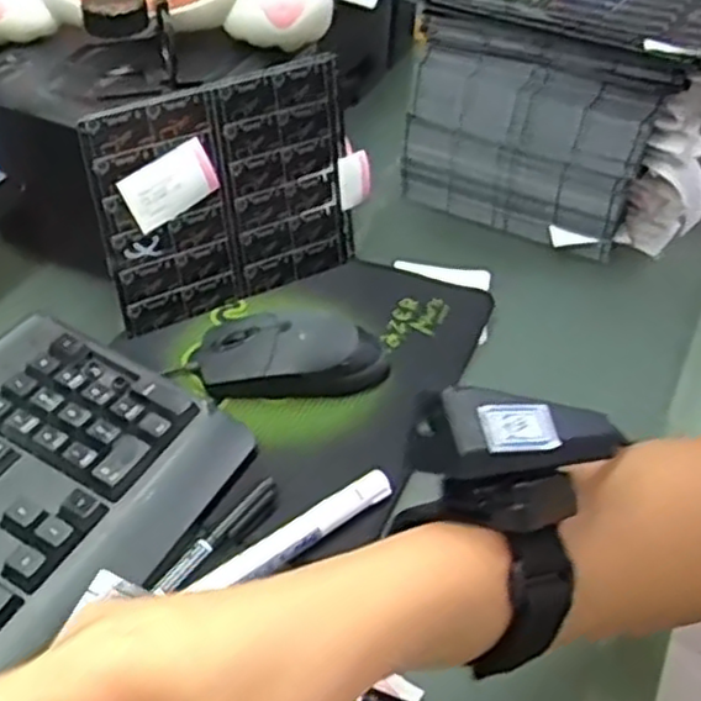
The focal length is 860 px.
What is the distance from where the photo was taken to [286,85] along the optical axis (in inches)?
21.31

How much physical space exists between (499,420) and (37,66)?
0.422 metres

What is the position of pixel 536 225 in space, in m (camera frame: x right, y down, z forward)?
(0.139, -0.094, 0.660)

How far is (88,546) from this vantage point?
0.408m

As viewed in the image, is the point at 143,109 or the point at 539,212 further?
the point at 539,212

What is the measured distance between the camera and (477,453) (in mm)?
277

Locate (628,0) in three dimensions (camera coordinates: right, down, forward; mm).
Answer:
(190, -240, 607)

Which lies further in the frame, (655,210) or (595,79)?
(655,210)

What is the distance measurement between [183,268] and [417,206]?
0.781 feet

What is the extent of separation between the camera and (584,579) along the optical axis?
331 millimetres

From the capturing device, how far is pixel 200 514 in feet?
1.455

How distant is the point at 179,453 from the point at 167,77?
0.814 feet

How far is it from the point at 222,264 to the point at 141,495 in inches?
7.36

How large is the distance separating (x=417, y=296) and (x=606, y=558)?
0.970 ft

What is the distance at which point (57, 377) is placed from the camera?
46.8 cm

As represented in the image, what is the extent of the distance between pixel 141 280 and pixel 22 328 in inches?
3.15

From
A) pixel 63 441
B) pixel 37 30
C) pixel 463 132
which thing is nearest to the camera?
pixel 63 441

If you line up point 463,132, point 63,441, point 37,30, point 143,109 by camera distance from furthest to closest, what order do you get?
point 463,132 → point 37,30 → point 143,109 → point 63,441

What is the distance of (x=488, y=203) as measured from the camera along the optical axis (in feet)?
2.201

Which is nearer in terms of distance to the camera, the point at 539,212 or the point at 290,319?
the point at 290,319

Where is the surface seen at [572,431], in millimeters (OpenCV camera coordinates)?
(76, 28, 301)

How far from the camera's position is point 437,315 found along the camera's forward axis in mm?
579

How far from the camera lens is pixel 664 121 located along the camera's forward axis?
60.4 centimetres
